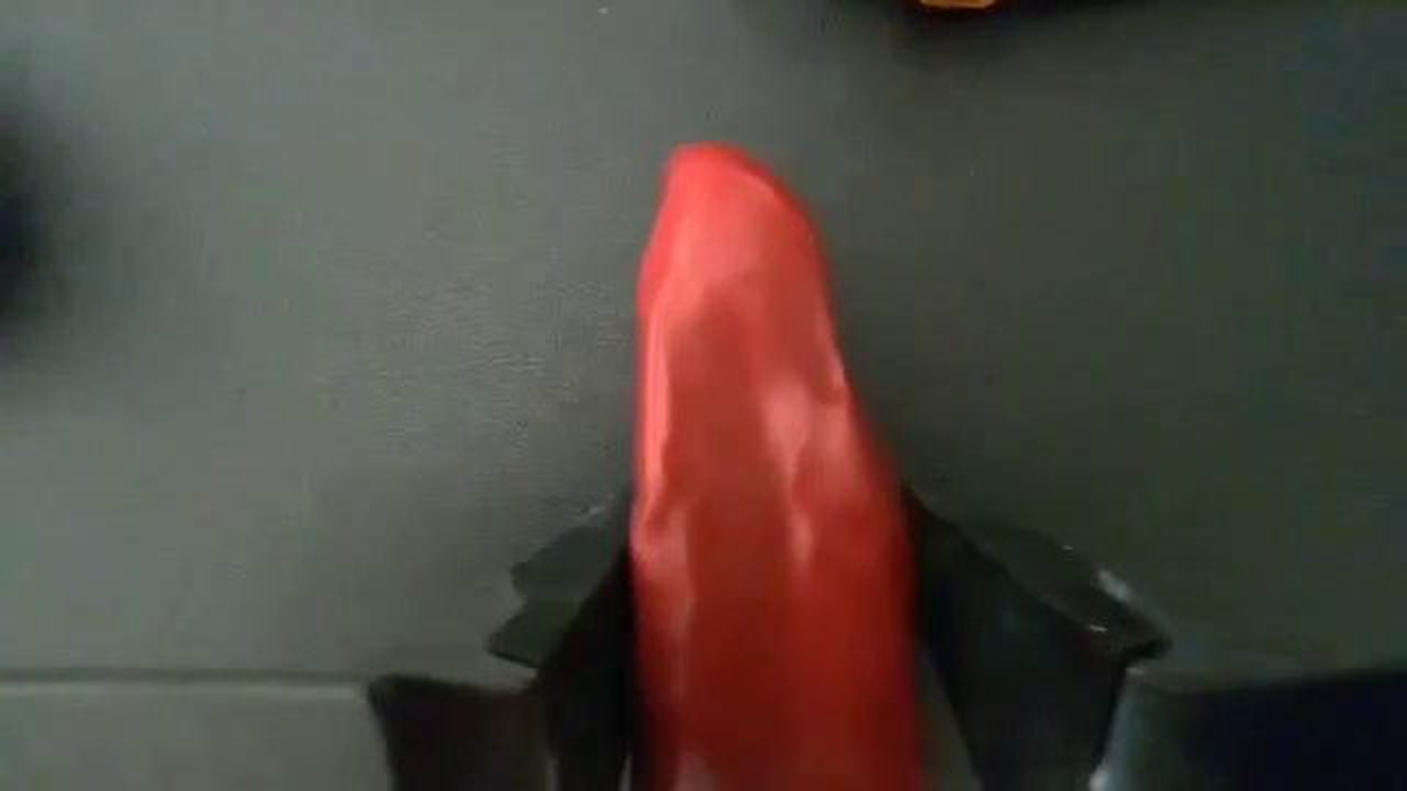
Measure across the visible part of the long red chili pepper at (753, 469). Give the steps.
Real size ≈ 3.0 cm
Edges: (635, 473), (886, 465)
Size in the image = √((886 − 635)² + (473 − 465)²) = 251 px
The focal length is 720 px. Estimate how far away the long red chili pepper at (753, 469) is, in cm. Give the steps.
Depth = focal length × real size / size in the image = 720 × 3.0 / 251 = 8.6 cm
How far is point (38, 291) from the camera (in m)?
0.103
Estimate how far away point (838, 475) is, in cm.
8.3
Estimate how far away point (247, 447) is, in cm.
10.5
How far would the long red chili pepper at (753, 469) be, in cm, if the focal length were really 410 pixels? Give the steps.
Depth = focal length × real size / size in the image = 410 × 3.0 / 251 = 4.9 cm
